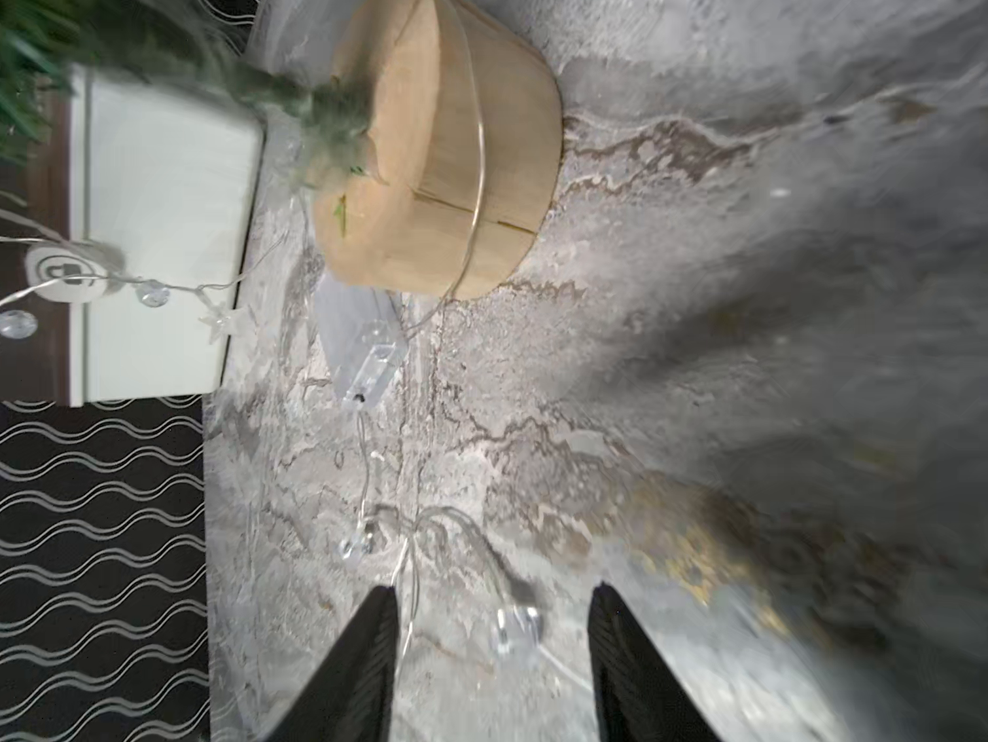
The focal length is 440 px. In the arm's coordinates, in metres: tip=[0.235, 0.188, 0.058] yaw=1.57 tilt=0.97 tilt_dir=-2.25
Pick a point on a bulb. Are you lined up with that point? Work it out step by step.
Bulb: pixel (515, 625)
Where the gripper would land if lowered vertically: (626, 562)
Gap right in the picture ≈ -0.046 m
Gap up in the picture ≈ -0.032 m
Picture right, in the arm's axes = (cos(yaw), sin(yaw)) = (cos(1.57), sin(1.57)) = (0.001, 1.000)
Picture up, in the arm's axes = (-sin(yaw), cos(yaw)) = (-1.000, 0.001)
Move = gap right × picture right + gap up × picture up = -0.046 × (0.001, 1.000) + (-0.032) × (-1.000, 0.001) = (0.032, -0.046) m
Goal = tip + move = (0.235, 0.188) + (0.032, -0.046) = (0.267, 0.142) m
Distance to move = √(0.032² + (-0.046)²) = 0.056 m
Lined up (within 0.02 m)? 0.056 ≥ 0.02, so no
